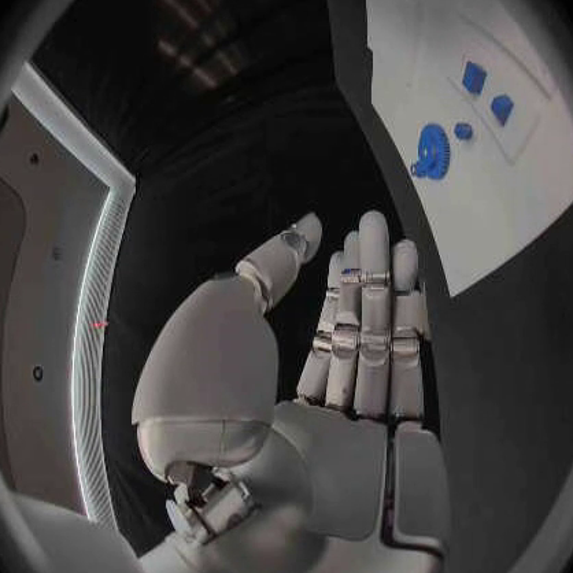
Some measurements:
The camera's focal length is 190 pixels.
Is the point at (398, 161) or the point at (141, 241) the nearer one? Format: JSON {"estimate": "point at (398, 161)"}
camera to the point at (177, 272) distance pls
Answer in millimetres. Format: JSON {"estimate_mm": 895}
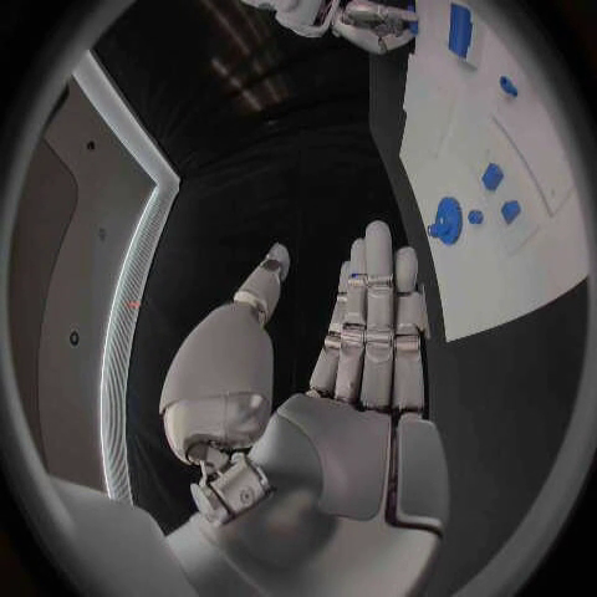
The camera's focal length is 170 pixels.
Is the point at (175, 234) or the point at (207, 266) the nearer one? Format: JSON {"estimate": "point at (207, 266)"}
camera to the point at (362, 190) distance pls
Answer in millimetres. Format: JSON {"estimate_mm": 788}
